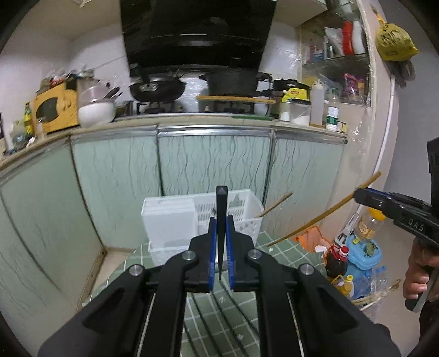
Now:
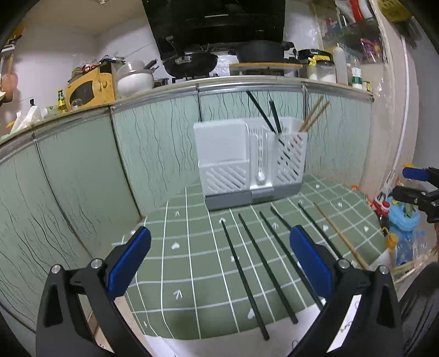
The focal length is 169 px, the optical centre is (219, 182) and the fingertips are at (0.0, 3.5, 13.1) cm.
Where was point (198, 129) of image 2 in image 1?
[146, 216]
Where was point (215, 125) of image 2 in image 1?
[163, 209]
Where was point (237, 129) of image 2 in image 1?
[186, 218]
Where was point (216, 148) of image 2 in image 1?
[165, 232]
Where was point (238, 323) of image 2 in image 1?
out of view
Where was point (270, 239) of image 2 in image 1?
[216, 314]
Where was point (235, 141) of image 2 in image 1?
[183, 228]
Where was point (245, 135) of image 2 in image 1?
[194, 223]
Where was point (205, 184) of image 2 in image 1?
[155, 261]
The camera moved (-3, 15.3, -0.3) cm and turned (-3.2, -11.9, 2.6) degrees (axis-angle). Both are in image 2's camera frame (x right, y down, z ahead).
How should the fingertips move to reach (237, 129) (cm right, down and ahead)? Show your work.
Same point in image 1: (186, 218)
Lens distortion: small
Without the rotation = (186, 218) rotated by (3.2, 11.9, -2.6) degrees = (223, 208)
Disparity in y = 208 - 129 = 79 px
Pixels from centre = 208 - 182 = 26 px
Depth = (focal length × move down - pixels from centre × move ahead) / disparity = (169 × 15.3 - 26 × (-0.3)) / 79 = (2585.7 - (-7.8)) / 79 = 2593.5 / 79 = 32.8 cm
Right of the camera ≈ 3.7 cm
Down from the camera ≈ -10.7 cm
From the fingertips = (right, down, depth) - fingertips = (3.7, -10.7, 32.8) - (0.0, 3.5, 13.1) = (3.7, -14.2, 19.7) cm
Between the fingers? no
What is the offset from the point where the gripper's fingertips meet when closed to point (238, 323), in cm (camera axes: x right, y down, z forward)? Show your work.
Same point in image 1: out of view, so can't triangulate
Estimated depth ≈ 15.8 cm
Right of the camera ≈ 2.4 cm
Down from the camera ≈ 18.1 cm
From the fingertips = (right, down, depth) - fingertips = (2.4, 18.1, 15.8) - (0.0, 3.5, 13.1) = (2.4, 14.6, 2.7) cm
Between the fingers? no
